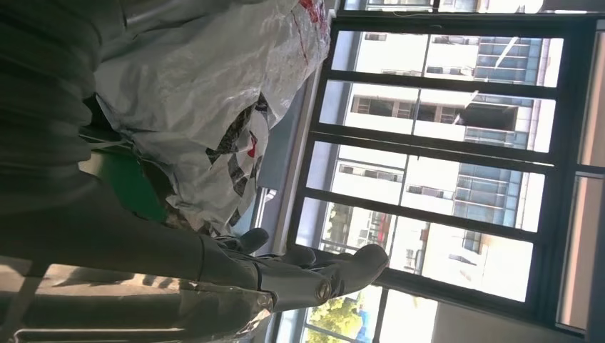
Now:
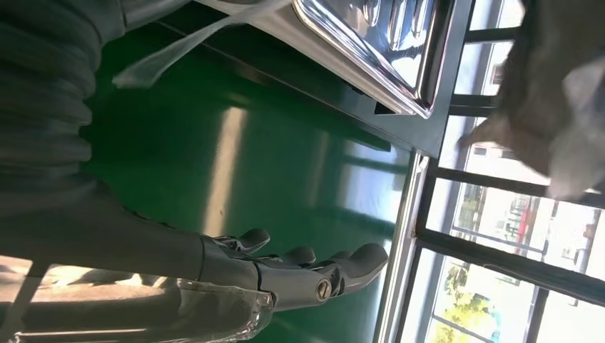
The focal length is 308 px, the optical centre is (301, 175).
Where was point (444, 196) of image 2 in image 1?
[312, 213]
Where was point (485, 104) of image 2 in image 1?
[347, 134]
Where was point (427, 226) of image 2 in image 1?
[297, 242]
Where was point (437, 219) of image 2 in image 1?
[307, 234]
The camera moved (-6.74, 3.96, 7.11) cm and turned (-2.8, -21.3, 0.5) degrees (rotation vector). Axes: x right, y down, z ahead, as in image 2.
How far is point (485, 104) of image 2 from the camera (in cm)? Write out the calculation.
Same point in image 1: (347, 134)
Lens distortion: small
With the camera's turn undone = (347, 134) rotated by (2.8, 21.3, -0.5) degrees = (478, 110)
Disparity in x = 478 − 485 = -7 px, too small to triangulate
Depth ≈ 258.0 cm
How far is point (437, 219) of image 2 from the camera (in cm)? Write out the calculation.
Same point in image 1: (307, 234)
Lens distortion: small
With the camera's turn undone = (307, 234) rotated by (2.8, 21.3, -0.5) degrees = (428, 222)
Disparity in x = 428 − 437 = -9 px, too small to triangulate
Depth ≈ 267.1 cm
